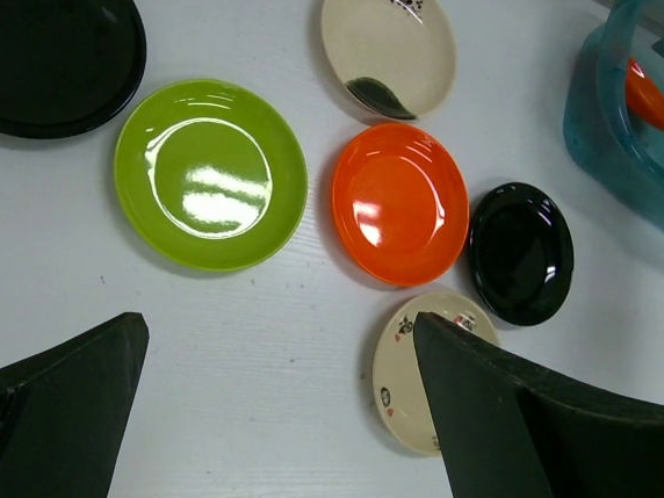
**which way does the green plate @ (211, 178) move in the image to get to the cream plate @ (389, 42), up or down?**
up

**Does the black plate @ (520, 247) need moving right or left to be centred horizontally in the frame?**
left

**The green plate @ (211, 178) is where the orange plate @ (399, 195) has to end up. Which way does it move, left or right?**
left

**In this image, would the green plate @ (211, 178) be right or left of the cream plate @ (389, 42)?**
left

**In the image, is the cream plate @ (389, 42) up or down from the black plate @ (520, 247)?**
up

